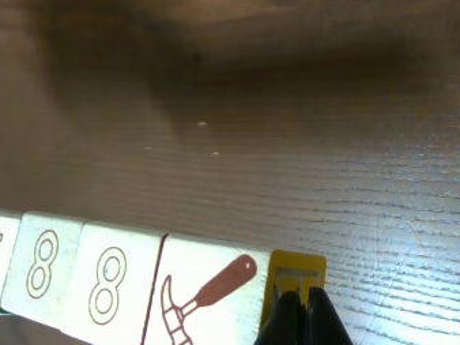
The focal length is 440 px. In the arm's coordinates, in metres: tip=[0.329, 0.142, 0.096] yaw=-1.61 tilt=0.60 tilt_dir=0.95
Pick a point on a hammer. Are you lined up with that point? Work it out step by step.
Hammer: at (238, 270)
Spot straight below the gripper: (415, 223)
Offset right in the image: about -0.016 m
Offset up in the image: about 0.008 m, ignoring height (the point only appears below the landing spot because of the viewpoint)
Image right, in the arm's axes = (cos(yaw), sin(yaw)) = (cos(-1.61), sin(-1.61)) = (-0.039, -0.999)
Image up, in the arm's axes = (-sin(yaw), cos(yaw)) = (0.999, -0.039)
Move = offset right * image right + offset up * image up = -0.016 * (-0.039, -0.999) + 0.008 * (0.999, -0.039) = (0.009, 0.016) m
Goal = tip + move = (0.329, 0.142) + (0.009, 0.016) = (0.338, 0.158) m
Distance to move = sqrt(0.009^2 + 0.016^2) = 0.018 m
Lined up (within 0.02 m)? 0.018 < 0.02, so yes
